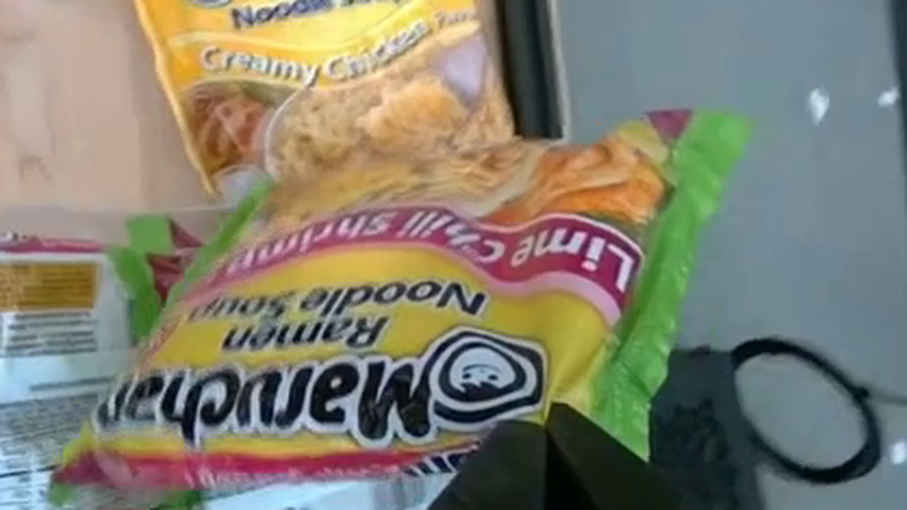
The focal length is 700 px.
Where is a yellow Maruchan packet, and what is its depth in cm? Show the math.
Location: (315, 29)
Edges: (158, 74), (475, 11)
Size in pixels = √((475 − 158)² + (74 − 11)²) = 323 px
Actual size ≈ 12.8 cm
Depth = focal length × actual size / size in pixels = 700 × 12.8 / 323 = 27.7 cm
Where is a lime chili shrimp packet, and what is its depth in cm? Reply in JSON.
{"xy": [40, 307], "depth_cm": 19.5}
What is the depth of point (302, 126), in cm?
26.7
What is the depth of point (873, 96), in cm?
139.5
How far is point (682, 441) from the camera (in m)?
0.654
